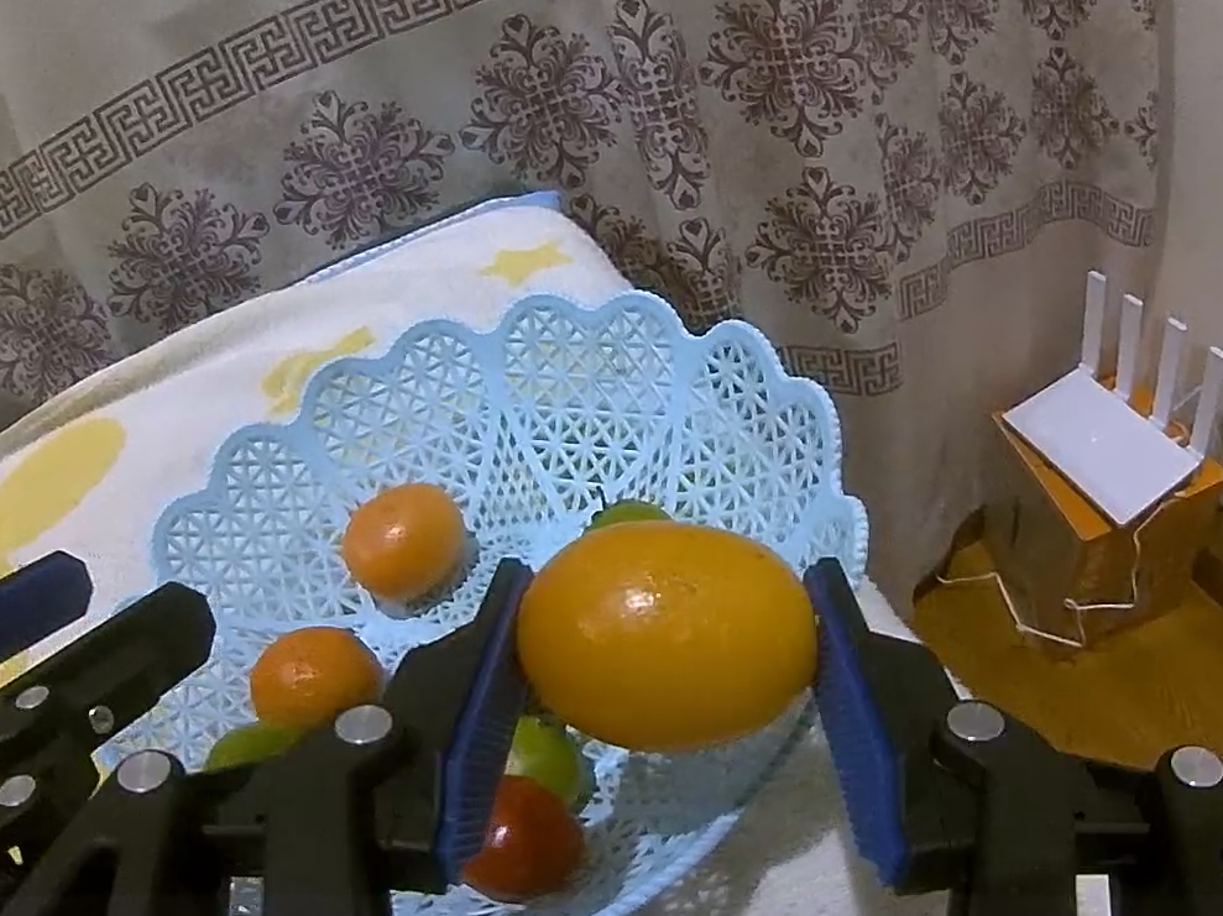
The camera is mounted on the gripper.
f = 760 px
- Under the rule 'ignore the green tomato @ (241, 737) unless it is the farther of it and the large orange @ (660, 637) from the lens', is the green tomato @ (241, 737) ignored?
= no
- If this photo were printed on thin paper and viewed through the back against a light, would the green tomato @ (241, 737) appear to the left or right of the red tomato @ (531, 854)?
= right
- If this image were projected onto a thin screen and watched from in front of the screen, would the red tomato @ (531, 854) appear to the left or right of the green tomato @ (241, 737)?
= right
